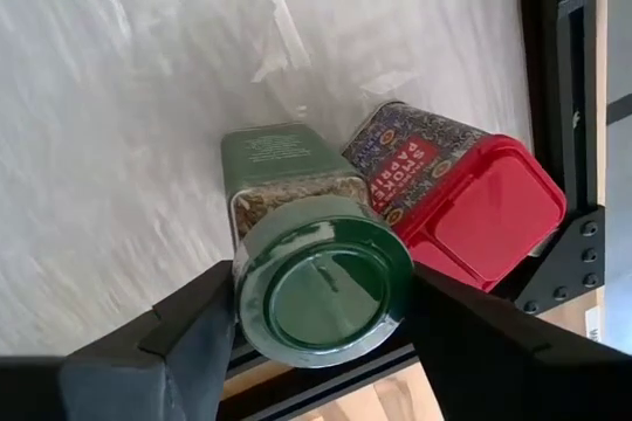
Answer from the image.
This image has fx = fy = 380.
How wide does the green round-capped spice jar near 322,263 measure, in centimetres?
4.3 centimetres
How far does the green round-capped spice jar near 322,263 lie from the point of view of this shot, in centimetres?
8.8 centimetres
